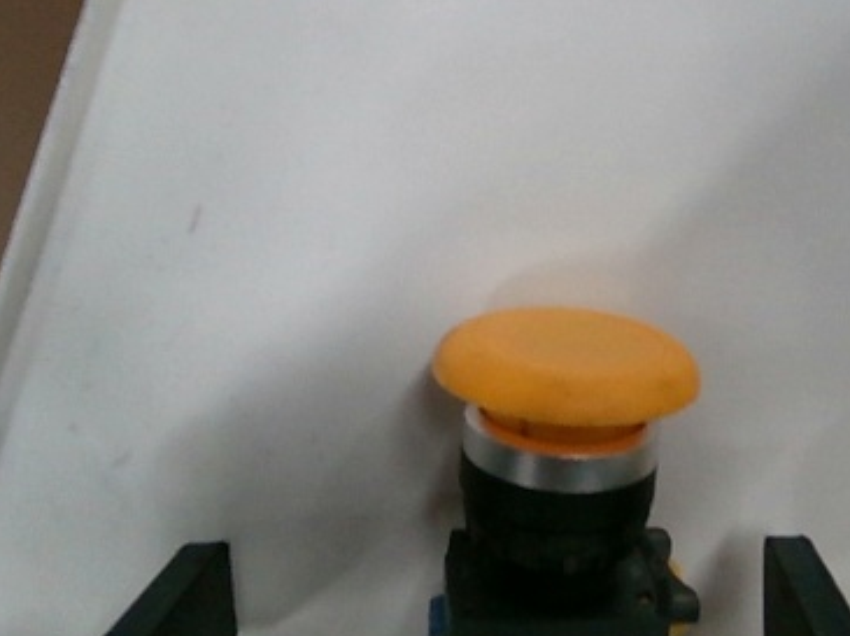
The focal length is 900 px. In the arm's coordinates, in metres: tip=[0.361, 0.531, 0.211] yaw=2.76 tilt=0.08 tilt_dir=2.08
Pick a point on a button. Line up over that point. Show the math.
Button: pixel (564, 371)
Spot straight below the gripper: (498, 553)
Offset right in the picture ≈ 0.010 m
Offset up in the picture ≈ 0.046 m
Picture right, in the arm's axes = (cos(yaw), sin(yaw)) = (cos(2.76), sin(2.76)) = (-0.928, 0.372)
Picture up, in the arm's axes = (-sin(yaw), cos(yaw)) = (-0.372, -0.928)
Move = offset right · picture right + offset up · picture up = 0.010 · (-0.928, 0.372) + 0.046 · (-0.372, -0.928) = (-0.026, -0.039) m
Target = tip + move = (0.361, 0.531) + (-0.026, -0.039) = (0.335, 0.492) m
Length of the move = √((-0.026)² + (-0.039)²) = 0.047 m
Lined up before moving (within 0.02 m)? 0.047 ≥ 0.02, so no
